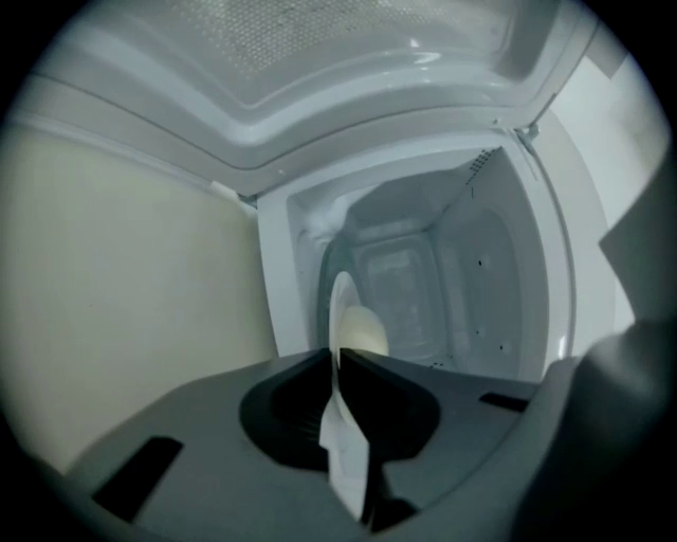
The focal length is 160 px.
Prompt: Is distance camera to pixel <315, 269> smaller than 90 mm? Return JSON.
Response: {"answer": false}

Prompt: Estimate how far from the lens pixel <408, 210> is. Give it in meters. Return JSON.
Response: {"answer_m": 0.222}

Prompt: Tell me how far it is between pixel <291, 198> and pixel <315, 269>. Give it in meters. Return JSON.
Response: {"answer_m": 0.063}

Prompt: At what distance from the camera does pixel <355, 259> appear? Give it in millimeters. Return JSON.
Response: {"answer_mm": 336}

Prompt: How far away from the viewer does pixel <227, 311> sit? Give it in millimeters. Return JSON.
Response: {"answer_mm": 99}

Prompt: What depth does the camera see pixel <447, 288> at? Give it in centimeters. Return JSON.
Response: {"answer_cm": 26.0}

